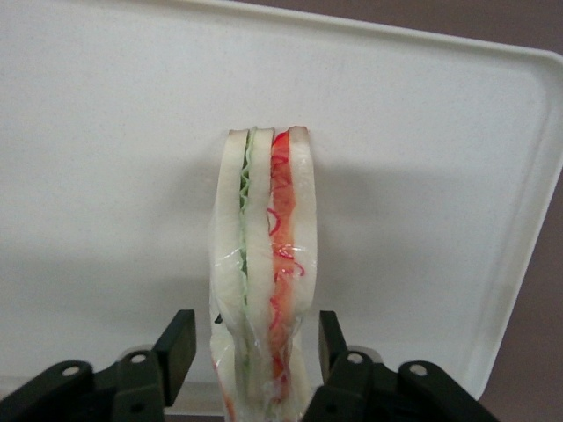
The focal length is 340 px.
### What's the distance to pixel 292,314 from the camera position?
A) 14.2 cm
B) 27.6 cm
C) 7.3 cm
A

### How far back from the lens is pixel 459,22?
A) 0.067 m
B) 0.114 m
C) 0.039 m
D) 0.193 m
D

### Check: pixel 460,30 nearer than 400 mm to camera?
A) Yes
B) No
A

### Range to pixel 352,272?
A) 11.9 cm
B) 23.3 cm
B

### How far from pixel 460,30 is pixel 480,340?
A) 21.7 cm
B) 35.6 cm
A

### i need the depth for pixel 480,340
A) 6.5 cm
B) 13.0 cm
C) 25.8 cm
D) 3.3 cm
C

